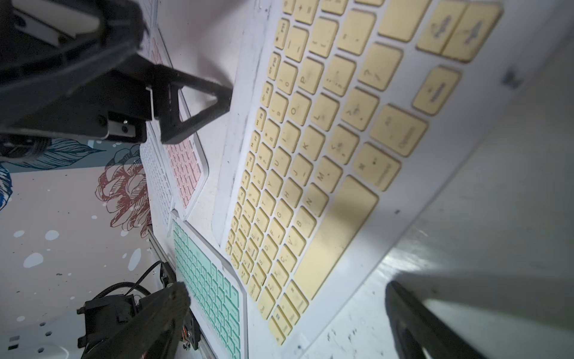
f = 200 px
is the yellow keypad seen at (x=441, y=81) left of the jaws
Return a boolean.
False
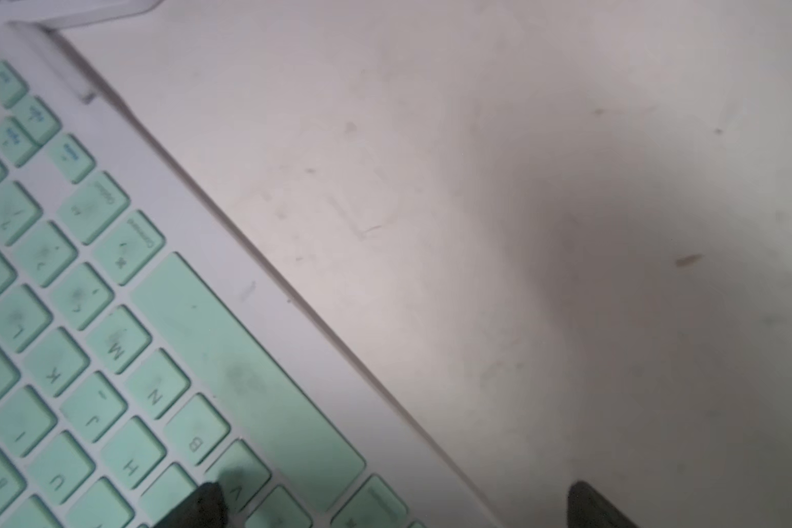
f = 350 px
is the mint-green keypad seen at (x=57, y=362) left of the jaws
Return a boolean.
True
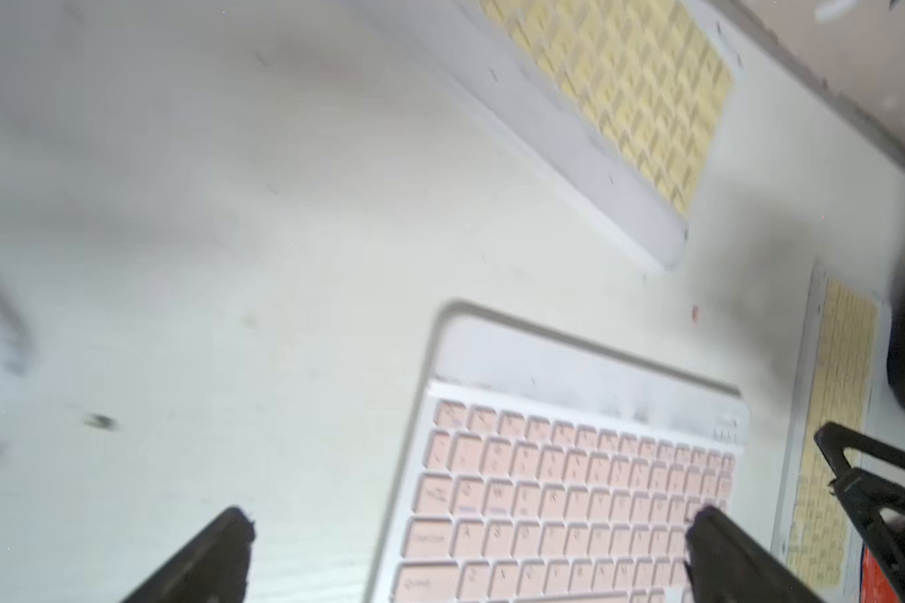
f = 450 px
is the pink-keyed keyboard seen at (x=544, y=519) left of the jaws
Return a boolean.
False
